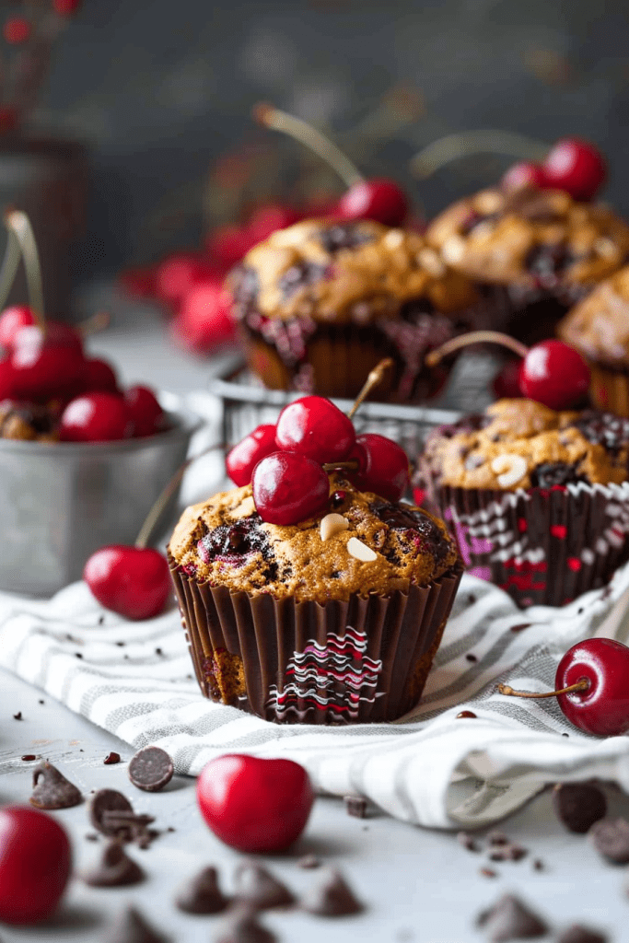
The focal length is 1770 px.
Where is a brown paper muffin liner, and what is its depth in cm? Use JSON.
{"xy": [313, 651], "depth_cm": 43.8}
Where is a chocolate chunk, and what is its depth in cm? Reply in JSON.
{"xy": [331, 897], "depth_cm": 36.6}
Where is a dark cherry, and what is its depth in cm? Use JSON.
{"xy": [129, 580], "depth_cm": 50.8}
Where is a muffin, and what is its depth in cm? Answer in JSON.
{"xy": [313, 605], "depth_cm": 43.0}
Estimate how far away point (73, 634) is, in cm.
49.7
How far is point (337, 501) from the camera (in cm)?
44.7
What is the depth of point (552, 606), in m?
0.524
